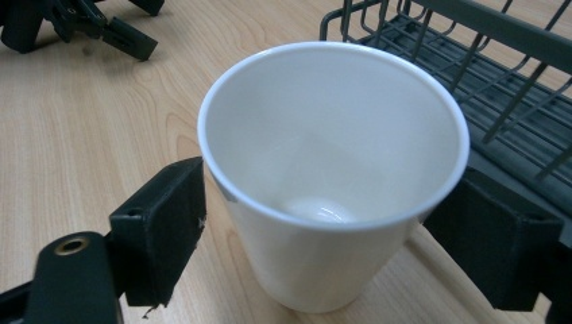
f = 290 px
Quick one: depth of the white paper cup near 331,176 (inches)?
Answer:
5.6 inches
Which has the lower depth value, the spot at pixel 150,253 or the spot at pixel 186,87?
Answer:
the spot at pixel 150,253
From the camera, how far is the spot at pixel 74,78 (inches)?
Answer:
10.4 inches
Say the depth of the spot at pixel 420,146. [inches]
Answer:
3.6 inches
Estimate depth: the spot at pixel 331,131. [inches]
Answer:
4.7 inches
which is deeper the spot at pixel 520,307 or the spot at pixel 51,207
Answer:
the spot at pixel 51,207
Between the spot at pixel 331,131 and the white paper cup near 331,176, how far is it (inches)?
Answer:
1.2 inches
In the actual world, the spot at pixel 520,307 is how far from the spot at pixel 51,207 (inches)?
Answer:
9.1 inches
